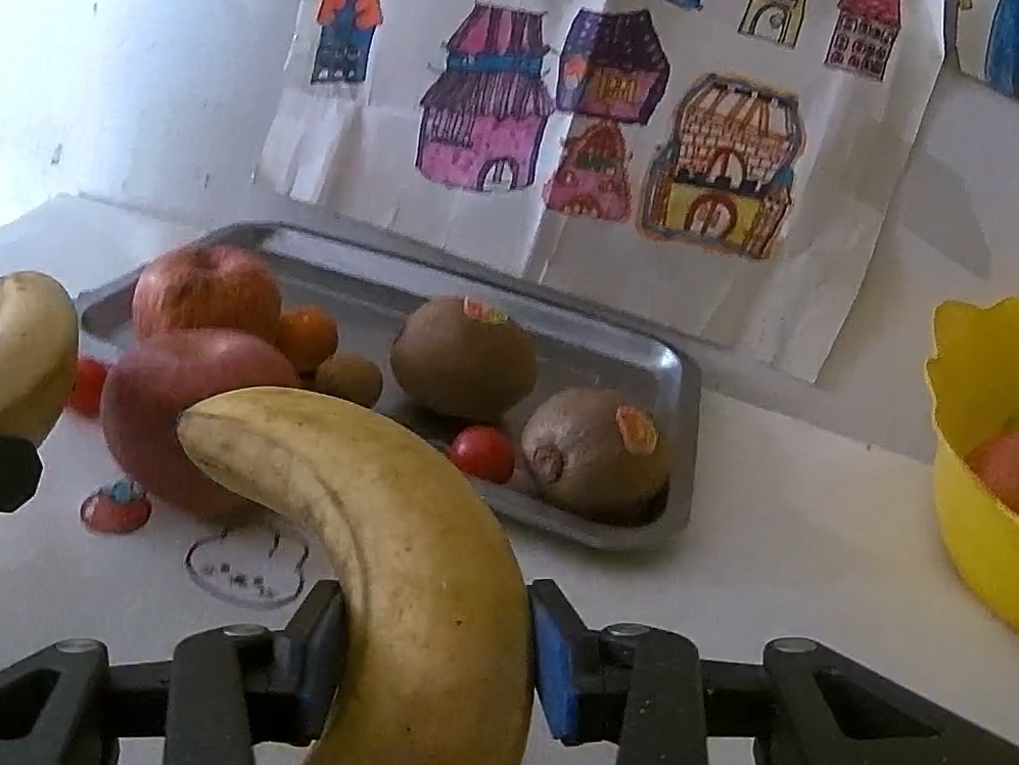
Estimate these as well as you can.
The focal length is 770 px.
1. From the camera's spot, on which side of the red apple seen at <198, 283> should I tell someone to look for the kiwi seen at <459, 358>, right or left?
right
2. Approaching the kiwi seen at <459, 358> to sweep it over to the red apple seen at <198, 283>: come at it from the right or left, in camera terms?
right
